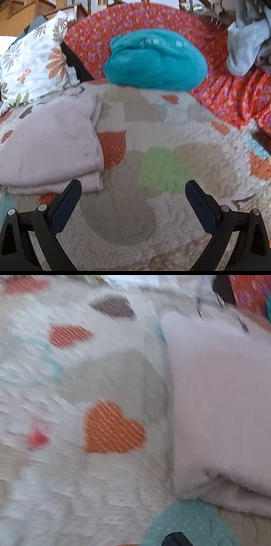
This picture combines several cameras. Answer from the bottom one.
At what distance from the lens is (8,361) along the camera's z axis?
28.6 cm

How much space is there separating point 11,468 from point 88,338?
219 mm

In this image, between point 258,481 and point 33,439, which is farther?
point 33,439

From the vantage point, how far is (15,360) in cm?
29.0

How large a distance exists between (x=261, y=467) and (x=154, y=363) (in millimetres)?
185

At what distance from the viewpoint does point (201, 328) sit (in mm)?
373

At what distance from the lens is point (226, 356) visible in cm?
29.5

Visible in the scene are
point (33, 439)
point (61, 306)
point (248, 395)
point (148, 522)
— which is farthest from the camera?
point (61, 306)

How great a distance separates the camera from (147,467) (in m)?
0.220

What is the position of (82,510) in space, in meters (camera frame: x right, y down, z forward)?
(-0.032, 0.065, 0.179)

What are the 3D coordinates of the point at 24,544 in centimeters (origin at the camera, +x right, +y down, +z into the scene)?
(-6.3, 8.0, 15.1)

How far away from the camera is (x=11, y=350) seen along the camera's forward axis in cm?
30.4

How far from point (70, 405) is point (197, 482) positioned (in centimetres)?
13.1

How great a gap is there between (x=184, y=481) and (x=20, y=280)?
17.55 inches

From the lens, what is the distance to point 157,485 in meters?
0.209

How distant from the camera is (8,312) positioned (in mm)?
371

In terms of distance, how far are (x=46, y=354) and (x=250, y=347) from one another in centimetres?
24.5

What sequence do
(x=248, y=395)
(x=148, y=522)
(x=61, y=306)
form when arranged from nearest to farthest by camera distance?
(x=148, y=522)
(x=248, y=395)
(x=61, y=306)

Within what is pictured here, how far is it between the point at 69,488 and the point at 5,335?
0.233 meters

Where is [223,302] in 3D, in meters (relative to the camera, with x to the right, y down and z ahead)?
(0.189, -0.212, 0.544)

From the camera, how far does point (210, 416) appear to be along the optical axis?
0.215 metres

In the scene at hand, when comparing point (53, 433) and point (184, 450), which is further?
point (53, 433)
